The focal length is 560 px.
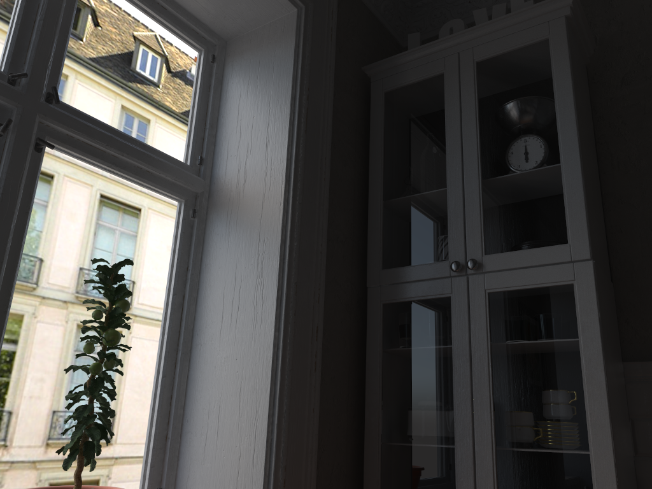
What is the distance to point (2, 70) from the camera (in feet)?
5.12

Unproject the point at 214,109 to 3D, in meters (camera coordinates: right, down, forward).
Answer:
(-0.53, -0.53, 2.20)

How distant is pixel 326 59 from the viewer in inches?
86.4

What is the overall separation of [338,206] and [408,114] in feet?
1.57

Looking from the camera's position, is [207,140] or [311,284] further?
[207,140]

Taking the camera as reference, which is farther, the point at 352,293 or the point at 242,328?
the point at 352,293

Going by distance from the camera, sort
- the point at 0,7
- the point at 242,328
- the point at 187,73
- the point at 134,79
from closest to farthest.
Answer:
the point at 242,328, the point at 0,7, the point at 134,79, the point at 187,73

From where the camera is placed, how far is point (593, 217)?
6.05 feet

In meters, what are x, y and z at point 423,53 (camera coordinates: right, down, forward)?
(0.29, -0.77, 2.28)

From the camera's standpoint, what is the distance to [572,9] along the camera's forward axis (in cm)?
200

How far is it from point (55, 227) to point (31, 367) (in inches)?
50.9

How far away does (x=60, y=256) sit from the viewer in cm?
533

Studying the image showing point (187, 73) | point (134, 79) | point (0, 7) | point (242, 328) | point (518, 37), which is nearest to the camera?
point (242, 328)

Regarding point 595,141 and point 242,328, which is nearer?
point 242,328

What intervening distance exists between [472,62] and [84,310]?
4.68m

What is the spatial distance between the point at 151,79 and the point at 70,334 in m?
3.07

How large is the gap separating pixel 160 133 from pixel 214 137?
4781 millimetres

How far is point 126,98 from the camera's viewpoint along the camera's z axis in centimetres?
623

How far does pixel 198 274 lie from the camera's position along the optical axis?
2.00 m

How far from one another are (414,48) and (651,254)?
119 centimetres

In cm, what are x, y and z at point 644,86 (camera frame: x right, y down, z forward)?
(113, -61, 217)

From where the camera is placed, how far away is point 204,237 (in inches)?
80.5

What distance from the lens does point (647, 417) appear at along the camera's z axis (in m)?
1.83
